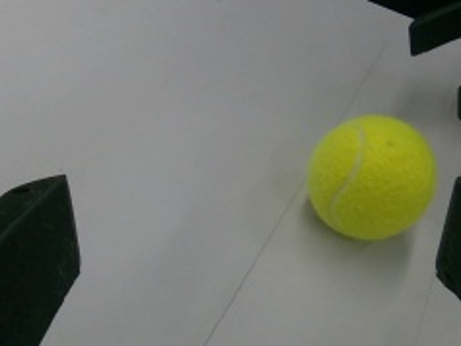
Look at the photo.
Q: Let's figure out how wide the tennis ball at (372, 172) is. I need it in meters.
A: Approximately 0.062 m.
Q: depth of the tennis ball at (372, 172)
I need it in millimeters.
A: 199 mm from the camera.
